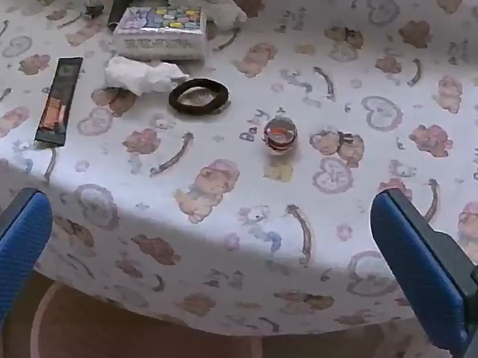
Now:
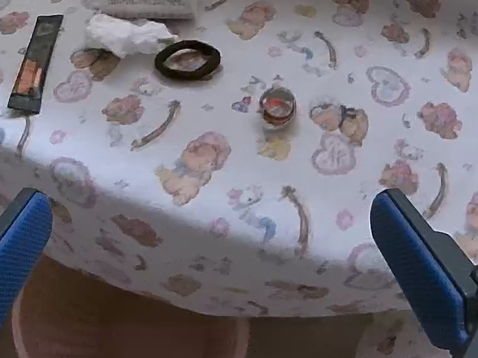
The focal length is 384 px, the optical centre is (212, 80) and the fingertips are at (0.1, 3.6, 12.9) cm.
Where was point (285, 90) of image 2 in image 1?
[287, 120]
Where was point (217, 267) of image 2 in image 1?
[230, 281]
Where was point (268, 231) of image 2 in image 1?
[275, 244]
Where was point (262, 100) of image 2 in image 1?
[266, 130]
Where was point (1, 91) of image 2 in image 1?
[27, 126]
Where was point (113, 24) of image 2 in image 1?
[130, 65]
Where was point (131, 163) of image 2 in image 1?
[150, 188]
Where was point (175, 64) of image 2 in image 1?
[187, 100]
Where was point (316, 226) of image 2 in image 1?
[318, 238]
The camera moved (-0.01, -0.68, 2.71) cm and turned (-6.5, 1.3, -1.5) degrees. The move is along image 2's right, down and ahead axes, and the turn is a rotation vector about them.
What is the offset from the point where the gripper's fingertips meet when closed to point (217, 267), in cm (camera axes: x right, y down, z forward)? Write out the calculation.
In image 1: (230, 281)
Lens distortion: too large to triangulate
Depth: about 20.0 cm
Right of the camera: about 0.3 cm
Down from the camera: about 10.6 cm
From the fingertips = (right, down, depth) - fingertips = (0.3, 10.6, 20.0) - (0.1, 3.6, 12.9) = (0.2, 7.0, 7.1) cm
Would the fingertips close on that exact spot? no
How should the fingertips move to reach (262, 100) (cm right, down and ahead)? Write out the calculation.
In image 1: (266, 130)
Lens distortion: small
With the camera's turn undone = (266, 130) rotated by (6.5, -1.3, 1.5) degrees = (256, 87)
Shift in y = 87 - 100 = -13 px
Pixels from centre = 87 - 80 = 7 px
Depth = (focal length * move down - pixels from centre * move ahead) / shift = (384 * (-0.68) - 7 * 2.71) / (-13) = (-261.12 - 18.97) / (-13) = -280.09 / (-13) = 21.5 cm
Right of the camera = (x - centre x) * depth / focal length = (262 - 212) * 21.5 / 384 = 2.8 cm
Down from the camera = (y - centre y) * depth / focal length = (100 - 80) * 21.5 / 384 = 1.1 cm
From the fingertips = (right, down, depth) - fingertips = (2.8, 1.1, 21.5) - (0.1, 3.6, 12.9) = (2.7, -2.5, 8.6) cm
Would the fingertips close on that exact spot? no
